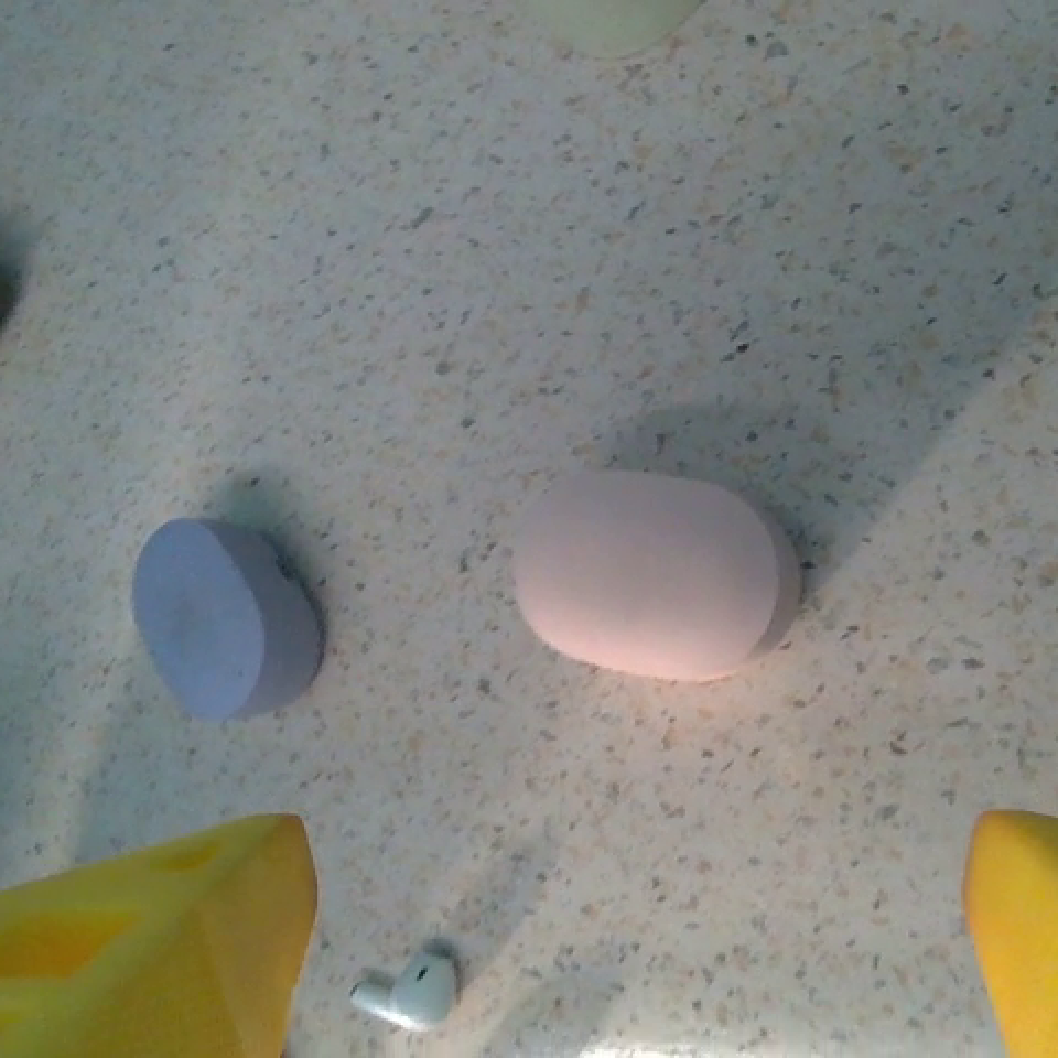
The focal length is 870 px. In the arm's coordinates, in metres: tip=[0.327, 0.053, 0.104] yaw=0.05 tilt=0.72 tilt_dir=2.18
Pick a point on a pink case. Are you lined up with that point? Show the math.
Pink case: at (655, 574)
Going straight down, the gripper lands at: (829, 759)
Gap right in the picture ~ -0.027 m
Gap up in the picture ~ 0.037 m
Picture right, in the arm's axes = (cos(yaw), sin(yaw)) = (cos(0.05), sin(0.05)) = (0.999, 0.050)
Picture up, in the arm's axes = (-sin(yaw), cos(yaw)) = (-0.050, 0.999)
Move = gap right * picture right + gap up * picture up = -0.027 * (0.999, 0.050) + 0.037 * (-0.050, 0.999) = (-0.029, 0.036) m
New position = tip + move = (0.327, 0.053) + (-0.029, 0.036) = (0.298, 0.089) m
Distance to move = sqrt((-0.029)**2 + 0.036**2) = 0.046 m
Lined up (within 0.02 m)? 0.046 >= 0.02, so no
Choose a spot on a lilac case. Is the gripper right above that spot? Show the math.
Lilac case: at (225, 616)
Going straight down, the gripper lands at: (829, 759)
Gap right in the picture ~ -0.148 m
Gap up in the picture ~ 0.032 m
Picture right, in the arm's axes = (cos(yaw), sin(yaw)) = (cos(0.05), sin(0.05)) = (0.999, 0.050)
Picture up, in the arm's axes = (-sin(yaw), cos(yaw)) = (-0.050, 0.999)
Move = gap right * picture right + gap up * picture up = -0.148 * (0.999, 0.050) + 0.032 * (-0.050, 0.999) = (-0.149, 0.025) m
New position = tip + move = (0.327, 0.053) + (-0.149, 0.025) = (0.178, 0.078) m
Distance to move = sqrt((-0.149)**2 + 0.025**2) = 0.151 m
Lined up (within 0.02 m)? 0.151 >= 0.02, so no
